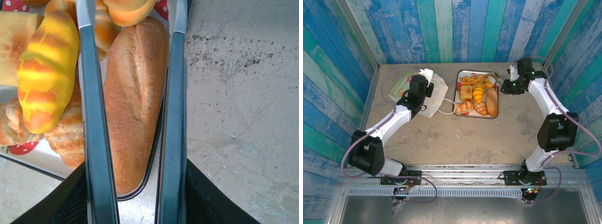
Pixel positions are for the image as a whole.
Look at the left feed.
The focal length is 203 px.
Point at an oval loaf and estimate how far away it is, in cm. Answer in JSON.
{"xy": [134, 101], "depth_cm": 19.9}
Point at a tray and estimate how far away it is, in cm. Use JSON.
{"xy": [36, 154], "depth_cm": 28.7}
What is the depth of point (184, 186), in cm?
7.8
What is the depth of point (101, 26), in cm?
21.9
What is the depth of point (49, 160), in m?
0.28
